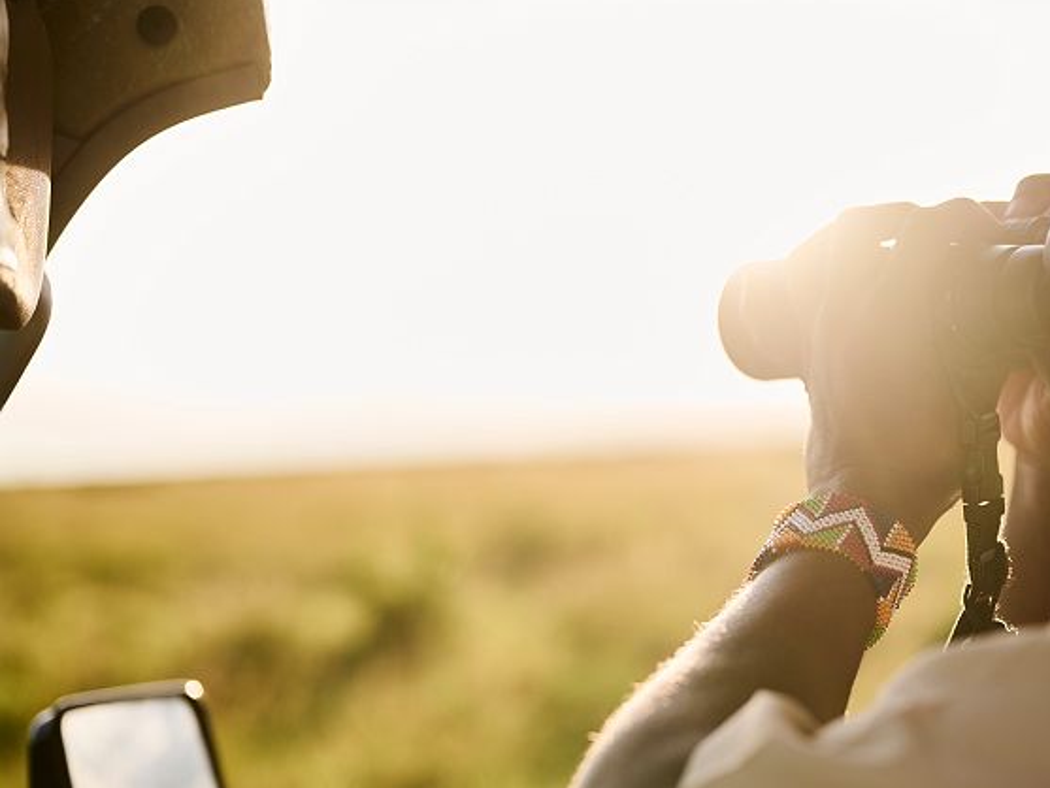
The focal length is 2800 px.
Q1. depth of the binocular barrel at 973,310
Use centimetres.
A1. 122.6cm

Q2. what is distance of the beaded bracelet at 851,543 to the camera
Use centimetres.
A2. 123.4cm

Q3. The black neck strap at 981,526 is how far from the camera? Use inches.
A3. 50.4in

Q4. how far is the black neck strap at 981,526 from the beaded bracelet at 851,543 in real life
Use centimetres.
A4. 7.8cm

